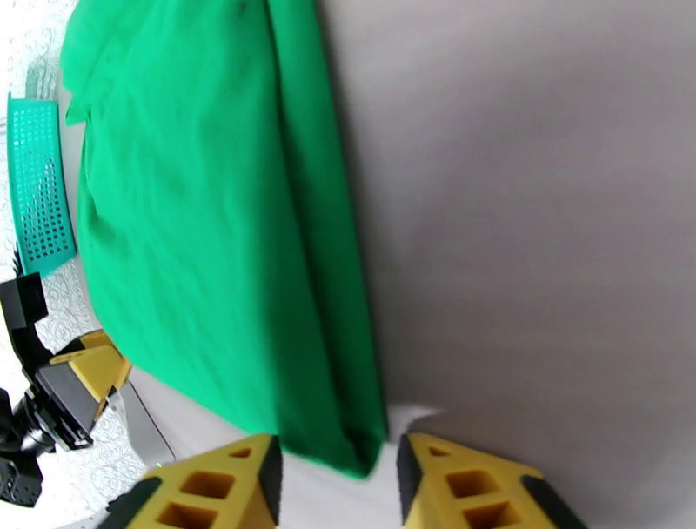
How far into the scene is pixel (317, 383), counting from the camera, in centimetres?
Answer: 8.6 centimetres.
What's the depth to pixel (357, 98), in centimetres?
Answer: 6.8 centimetres.
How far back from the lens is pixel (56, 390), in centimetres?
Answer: 18.2 centimetres.
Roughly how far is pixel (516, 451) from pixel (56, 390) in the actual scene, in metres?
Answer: 0.275 metres.
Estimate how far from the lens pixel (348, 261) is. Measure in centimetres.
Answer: 7.8 centimetres.
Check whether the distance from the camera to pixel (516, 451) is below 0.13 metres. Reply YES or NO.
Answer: YES.
